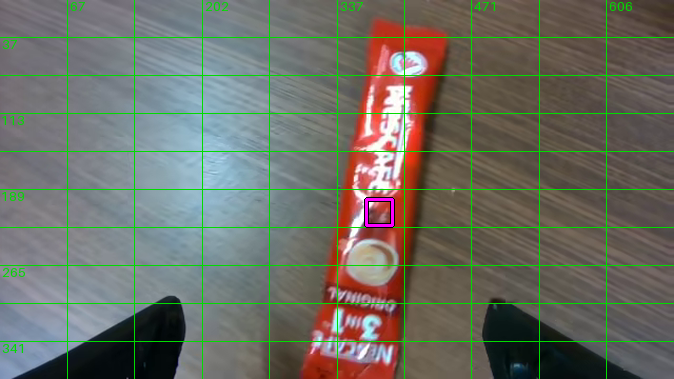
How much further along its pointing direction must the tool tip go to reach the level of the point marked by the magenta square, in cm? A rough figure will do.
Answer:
5 cm.
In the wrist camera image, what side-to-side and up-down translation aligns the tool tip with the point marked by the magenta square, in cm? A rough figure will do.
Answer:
Right: 2 cm, up: 1 cm.
